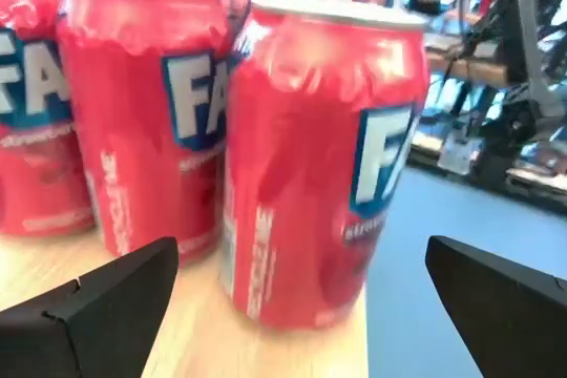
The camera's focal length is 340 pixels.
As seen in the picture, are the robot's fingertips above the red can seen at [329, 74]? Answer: no
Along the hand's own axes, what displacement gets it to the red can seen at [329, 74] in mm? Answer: right 10 mm, up 54 mm, forward 27 mm
